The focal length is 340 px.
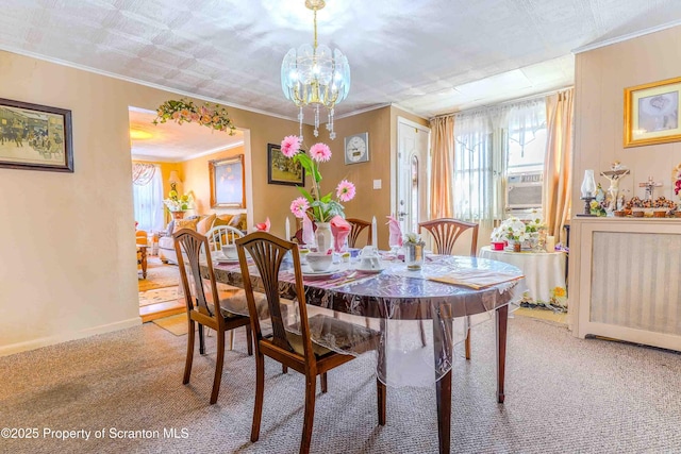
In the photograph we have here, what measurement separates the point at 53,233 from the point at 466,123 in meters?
4.40

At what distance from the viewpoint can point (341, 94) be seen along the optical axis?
227 centimetres

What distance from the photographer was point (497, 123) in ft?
13.5

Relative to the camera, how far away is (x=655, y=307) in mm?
2283

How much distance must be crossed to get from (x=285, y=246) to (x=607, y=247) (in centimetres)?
243

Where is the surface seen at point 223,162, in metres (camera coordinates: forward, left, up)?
(6.45, 2.21, 1.23)

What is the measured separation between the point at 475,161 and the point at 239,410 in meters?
3.82

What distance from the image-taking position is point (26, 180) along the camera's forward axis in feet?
8.29

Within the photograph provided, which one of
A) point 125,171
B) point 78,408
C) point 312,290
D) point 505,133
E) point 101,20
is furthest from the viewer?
point 505,133

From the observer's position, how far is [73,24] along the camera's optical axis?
7.03 feet

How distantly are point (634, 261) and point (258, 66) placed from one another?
10.4 feet

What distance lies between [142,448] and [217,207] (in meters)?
5.69

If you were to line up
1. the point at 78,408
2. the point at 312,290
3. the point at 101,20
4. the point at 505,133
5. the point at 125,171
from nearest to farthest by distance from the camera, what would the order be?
the point at 312,290, the point at 78,408, the point at 101,20, the point at 125,171, the point at 505,133

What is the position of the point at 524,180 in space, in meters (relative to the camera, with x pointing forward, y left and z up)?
(3.98, -2.15, 0.55)

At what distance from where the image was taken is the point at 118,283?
297cm

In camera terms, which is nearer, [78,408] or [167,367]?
[78,408]

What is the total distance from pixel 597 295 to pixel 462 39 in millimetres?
2105

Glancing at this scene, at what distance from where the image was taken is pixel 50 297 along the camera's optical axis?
8.66 feet

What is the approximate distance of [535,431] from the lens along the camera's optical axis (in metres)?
1.52

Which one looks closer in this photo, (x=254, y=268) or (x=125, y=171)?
(x=254, y=268)

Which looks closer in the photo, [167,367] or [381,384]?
[381,384]

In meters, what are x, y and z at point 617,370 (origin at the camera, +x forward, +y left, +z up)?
(2.05, -1.67, -0.87)

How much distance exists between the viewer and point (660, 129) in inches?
93.1
